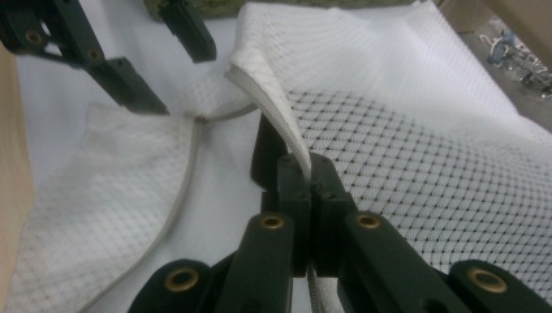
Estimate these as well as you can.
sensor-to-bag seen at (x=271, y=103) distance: 4 inches
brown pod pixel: brown pod not visible
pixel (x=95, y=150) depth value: 8 inches
